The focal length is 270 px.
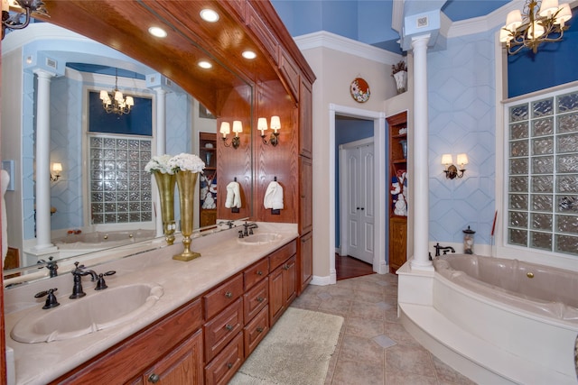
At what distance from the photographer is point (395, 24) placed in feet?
12.1

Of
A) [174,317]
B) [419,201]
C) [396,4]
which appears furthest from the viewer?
[396,4]

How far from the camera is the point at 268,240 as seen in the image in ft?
10.0

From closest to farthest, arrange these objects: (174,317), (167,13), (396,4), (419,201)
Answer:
(174,317) < (167,13) < (419,201) < (396,4)

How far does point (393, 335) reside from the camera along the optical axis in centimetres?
249

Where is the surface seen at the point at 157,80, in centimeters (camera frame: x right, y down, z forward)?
(-98, -84, 200)

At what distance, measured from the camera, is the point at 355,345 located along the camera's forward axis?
2336mm

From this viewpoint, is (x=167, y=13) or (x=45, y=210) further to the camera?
(x=167, y=13)

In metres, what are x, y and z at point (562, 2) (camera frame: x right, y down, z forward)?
(2.79, -1.94, 2.73)

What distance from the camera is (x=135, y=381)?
1.09 metres

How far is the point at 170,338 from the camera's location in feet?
4.13

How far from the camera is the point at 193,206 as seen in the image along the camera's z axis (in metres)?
2.11

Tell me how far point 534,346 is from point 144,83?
3297 millimetres

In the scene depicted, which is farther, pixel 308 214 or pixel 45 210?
pixel 308 214

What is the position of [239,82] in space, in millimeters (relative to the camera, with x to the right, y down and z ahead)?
(-558, -1250, 3033)

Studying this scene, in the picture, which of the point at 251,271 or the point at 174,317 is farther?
the point at 251,271

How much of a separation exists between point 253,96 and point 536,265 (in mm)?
3617

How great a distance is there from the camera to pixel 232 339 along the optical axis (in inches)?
71.2

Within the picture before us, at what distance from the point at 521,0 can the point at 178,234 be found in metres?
4.41

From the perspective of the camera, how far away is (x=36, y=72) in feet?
4.24

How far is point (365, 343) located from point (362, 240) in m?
2.52

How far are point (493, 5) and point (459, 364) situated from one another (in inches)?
158

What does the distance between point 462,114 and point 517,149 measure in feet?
2.43
